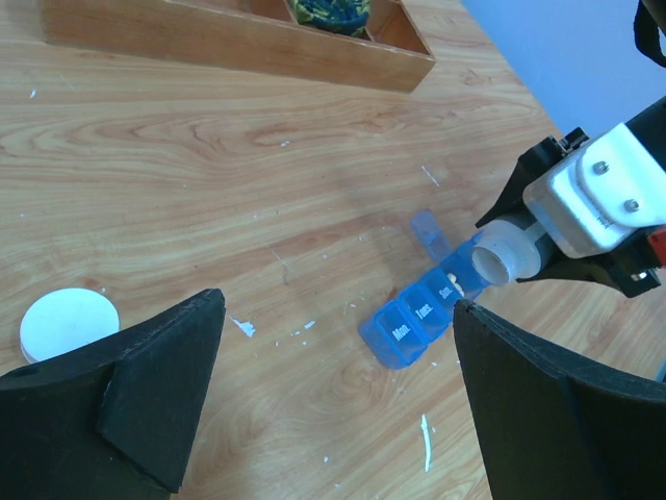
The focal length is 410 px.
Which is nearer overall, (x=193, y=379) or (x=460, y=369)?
(x=193, y=379)

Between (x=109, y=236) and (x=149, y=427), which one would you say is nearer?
(x=149, y=427)

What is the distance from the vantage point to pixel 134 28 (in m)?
0.276

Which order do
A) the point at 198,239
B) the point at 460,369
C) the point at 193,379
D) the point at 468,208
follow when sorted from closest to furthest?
the point at 193,379 → the point at 198,239 → the point at 460,369 → the point at 468,208

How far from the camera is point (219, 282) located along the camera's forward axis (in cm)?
24.4

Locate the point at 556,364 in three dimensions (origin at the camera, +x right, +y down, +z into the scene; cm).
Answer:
(4.6, 2.4, 8.6)

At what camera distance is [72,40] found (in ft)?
0.876

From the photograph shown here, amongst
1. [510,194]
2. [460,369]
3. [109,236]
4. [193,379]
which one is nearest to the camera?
[193,379]

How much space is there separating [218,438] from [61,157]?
0.594 ft

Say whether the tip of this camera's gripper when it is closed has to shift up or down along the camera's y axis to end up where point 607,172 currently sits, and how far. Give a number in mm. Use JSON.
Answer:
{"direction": "up", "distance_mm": 52}

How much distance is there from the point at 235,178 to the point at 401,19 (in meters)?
0.304

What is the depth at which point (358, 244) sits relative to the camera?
12.36 inches

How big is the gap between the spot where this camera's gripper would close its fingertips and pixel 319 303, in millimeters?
124

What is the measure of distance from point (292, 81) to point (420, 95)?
0.176m

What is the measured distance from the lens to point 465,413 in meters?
0.287

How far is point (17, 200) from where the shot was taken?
0.690 ft

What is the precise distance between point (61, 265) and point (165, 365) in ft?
0.477

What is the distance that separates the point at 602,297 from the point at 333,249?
34.8 centimetres

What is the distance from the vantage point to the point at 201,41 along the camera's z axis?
11.98 inches

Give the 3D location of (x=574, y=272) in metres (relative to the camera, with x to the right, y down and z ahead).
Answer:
(0.158, 0.012, 0.270)

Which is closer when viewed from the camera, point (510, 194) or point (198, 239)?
point (198, 239)

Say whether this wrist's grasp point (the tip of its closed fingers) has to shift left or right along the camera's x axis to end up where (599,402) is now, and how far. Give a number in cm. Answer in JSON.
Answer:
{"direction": "right", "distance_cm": 4.3}

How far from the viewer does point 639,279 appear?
0.701 feet

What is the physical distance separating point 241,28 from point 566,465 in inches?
13.17

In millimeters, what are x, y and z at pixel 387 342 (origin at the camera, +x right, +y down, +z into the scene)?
(30, 56, 258)

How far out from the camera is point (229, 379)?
220 mm

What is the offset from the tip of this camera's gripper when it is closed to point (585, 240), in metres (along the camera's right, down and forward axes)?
(0.105, -0.024, 0.021)
